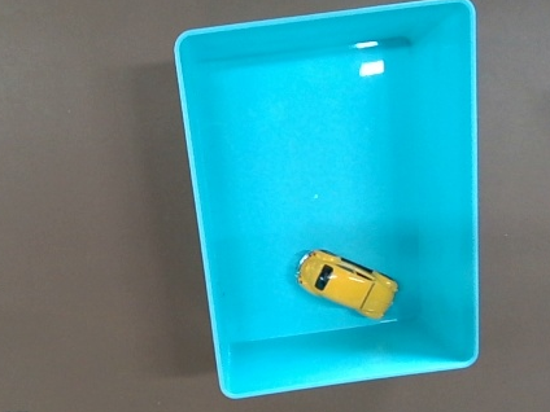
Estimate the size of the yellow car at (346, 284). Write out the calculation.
True size ≈ 10.3 cm
Edges: (299, 264), (390, 302)
Apparent size = sqrt((390 - 299)^2 + (302 - 264)^2) = 99 px
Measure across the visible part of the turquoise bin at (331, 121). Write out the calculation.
True size ≈ 25.2 cm
Edges: (197, 216), (476, 180)
Apparent size = sqrt((476 - 197)^2 + (216 - 180)^2) = 281 px
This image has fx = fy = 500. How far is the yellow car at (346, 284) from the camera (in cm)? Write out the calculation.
Distance = focal length * true size / apparent size = 500 * 10.3 / 99 = 52.0 cm
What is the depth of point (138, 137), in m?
0.507
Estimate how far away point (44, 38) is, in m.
0.485
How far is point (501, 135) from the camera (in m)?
0.517
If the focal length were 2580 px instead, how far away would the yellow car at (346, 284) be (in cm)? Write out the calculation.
Distance = focal length * true size / apparent size = 2580 * 10.3 / 99 = 268.4 cm
